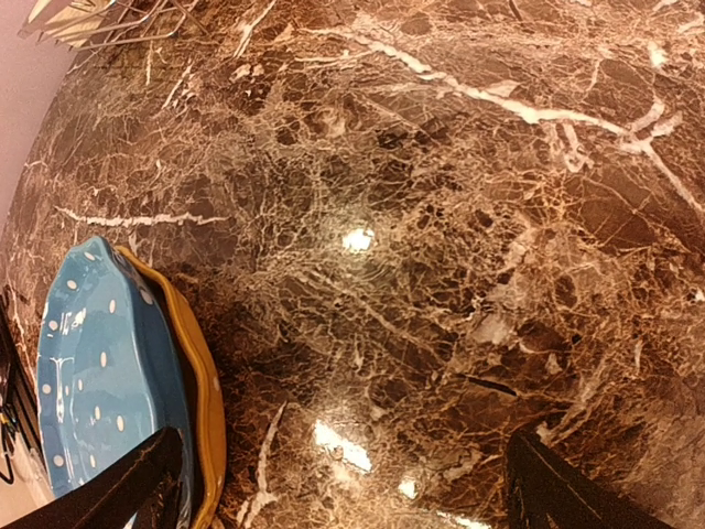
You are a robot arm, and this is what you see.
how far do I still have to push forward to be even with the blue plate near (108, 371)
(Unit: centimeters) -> 6.0 centimeters
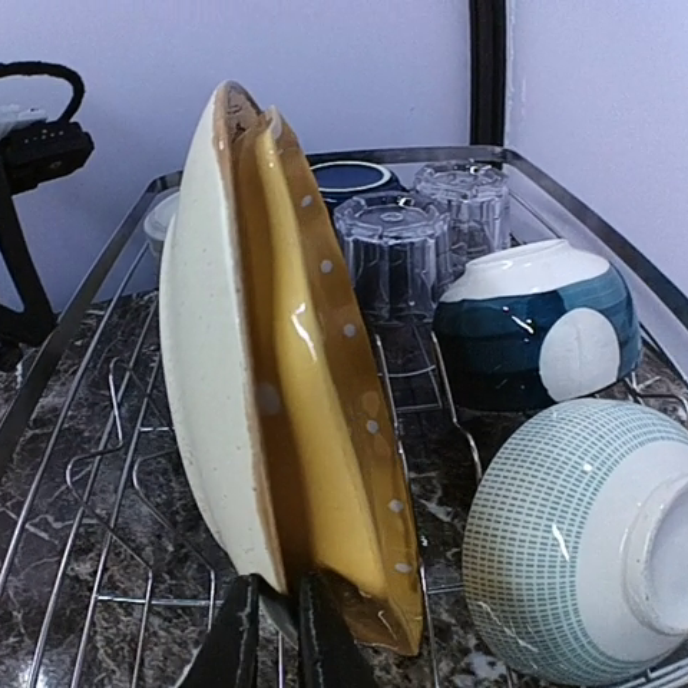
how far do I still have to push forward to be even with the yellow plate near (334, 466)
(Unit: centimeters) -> 0.9 centimeters
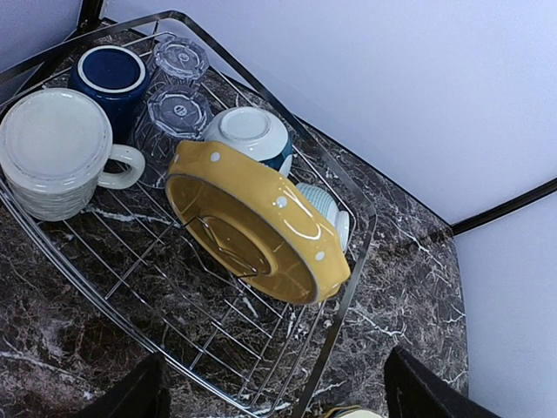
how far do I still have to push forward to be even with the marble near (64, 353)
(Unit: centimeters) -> 7.9 centimeters
